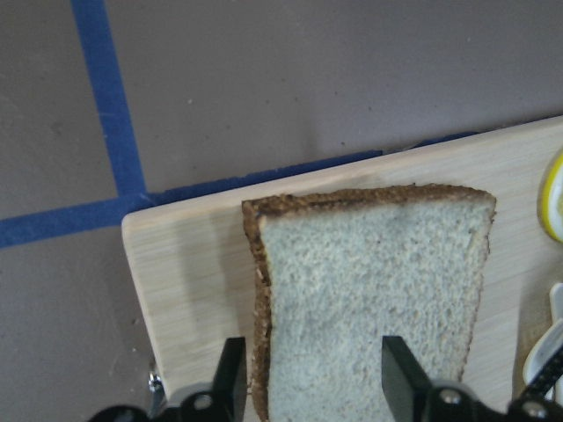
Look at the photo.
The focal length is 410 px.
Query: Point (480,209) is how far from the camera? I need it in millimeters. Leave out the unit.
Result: 170
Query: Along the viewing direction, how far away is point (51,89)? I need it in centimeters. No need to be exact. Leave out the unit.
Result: 13
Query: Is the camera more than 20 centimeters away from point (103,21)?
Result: no
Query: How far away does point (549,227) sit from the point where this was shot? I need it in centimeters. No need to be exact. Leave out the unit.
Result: 20
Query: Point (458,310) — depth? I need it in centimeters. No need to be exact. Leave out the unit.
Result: 18
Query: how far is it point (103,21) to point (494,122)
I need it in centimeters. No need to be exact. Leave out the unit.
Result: 18
